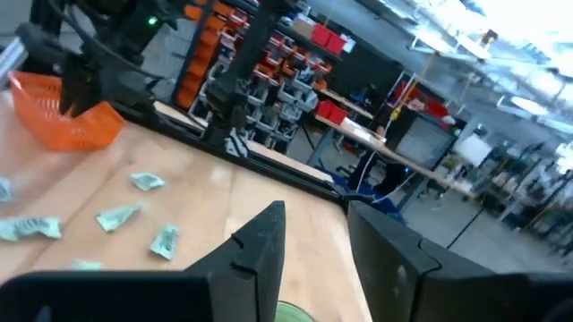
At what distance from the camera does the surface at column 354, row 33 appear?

175.8 inches

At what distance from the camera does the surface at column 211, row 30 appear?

88.3 inches

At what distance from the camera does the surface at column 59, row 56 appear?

14.0 inches

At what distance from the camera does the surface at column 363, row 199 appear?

30.4 inches

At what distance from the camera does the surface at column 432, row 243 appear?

2.8 inches

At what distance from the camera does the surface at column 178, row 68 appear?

93.0 inches

